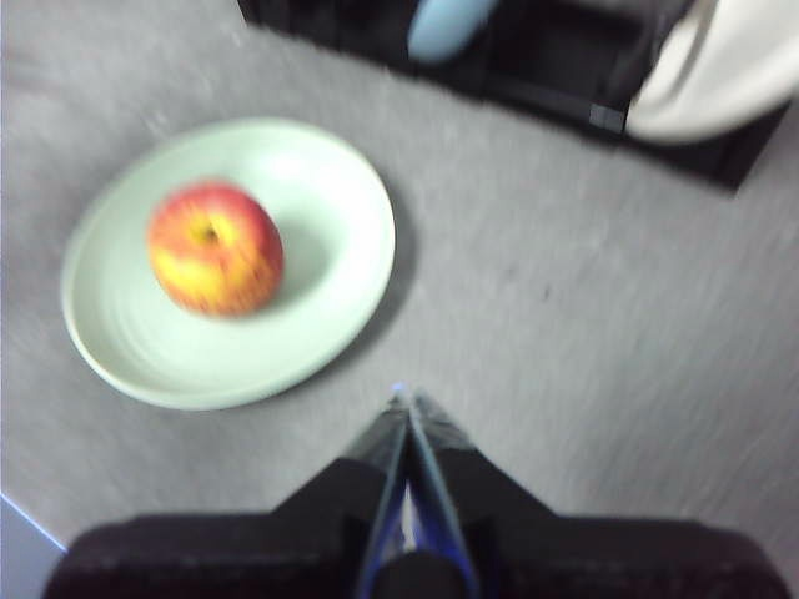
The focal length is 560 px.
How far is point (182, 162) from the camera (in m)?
0.375
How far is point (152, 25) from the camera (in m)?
0.486
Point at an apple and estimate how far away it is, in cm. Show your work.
Location: (215, 248)
Edges: (215, 181), (215, 315)
Apparent size = 315 - 181 = 134 px
Actual size: about 7.2 cm
Depth = focal length * actual size / apparent size = 560 * 7.2 / 134 = 30.1 cm
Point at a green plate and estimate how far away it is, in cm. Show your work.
Location: (167, 356)
Edges: (87, 360), (372, 169)
Apparent size = sqrt((372 - 87)^2 + (360 - 169)^2) = 343 px
Actual size: about 19.5 cm
Depth = focal length * actual size / apparent size = 560 * 19.5 / 343 = 31.8 cm
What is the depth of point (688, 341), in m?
0.312
